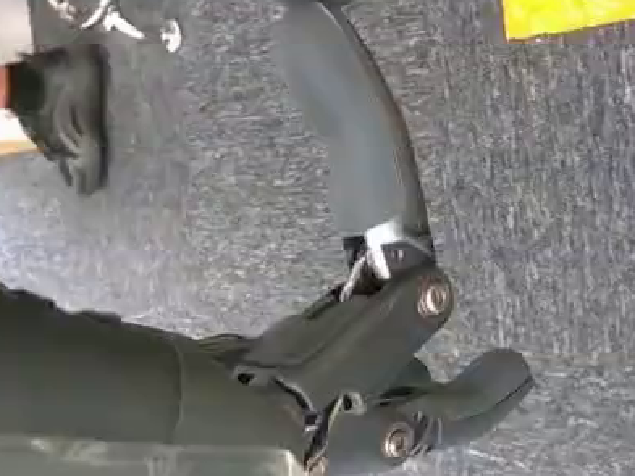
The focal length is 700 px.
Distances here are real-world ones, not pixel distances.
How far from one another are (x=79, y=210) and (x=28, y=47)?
344 mm

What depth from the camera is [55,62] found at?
1275 millimetres

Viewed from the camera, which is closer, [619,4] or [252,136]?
[619,4]

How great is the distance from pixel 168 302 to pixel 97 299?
24.0 centimetres

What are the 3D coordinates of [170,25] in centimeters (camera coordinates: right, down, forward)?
(-22.0, -32.4, 107.4)

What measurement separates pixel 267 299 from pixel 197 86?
33.1 cm

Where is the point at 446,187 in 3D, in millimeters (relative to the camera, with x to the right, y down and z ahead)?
(138, -53, 730)

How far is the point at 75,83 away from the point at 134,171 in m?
0.206

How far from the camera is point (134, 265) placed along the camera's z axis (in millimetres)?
1244

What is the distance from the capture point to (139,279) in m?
1.239

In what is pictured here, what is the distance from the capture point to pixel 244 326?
104.5 centimetres

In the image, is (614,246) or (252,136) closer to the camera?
(614,246)

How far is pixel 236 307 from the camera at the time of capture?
1.053 meters

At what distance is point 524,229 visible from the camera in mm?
671

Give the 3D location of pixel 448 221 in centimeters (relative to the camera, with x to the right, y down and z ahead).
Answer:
(14.0, -1.7, 73.5)

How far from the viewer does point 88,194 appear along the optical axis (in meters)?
1.333

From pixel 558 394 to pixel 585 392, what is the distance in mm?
30

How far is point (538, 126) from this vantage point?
0.643m

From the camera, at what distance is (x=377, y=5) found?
762mm

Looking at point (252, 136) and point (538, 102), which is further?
point (252, 136)

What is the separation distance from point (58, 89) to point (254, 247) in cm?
52.6
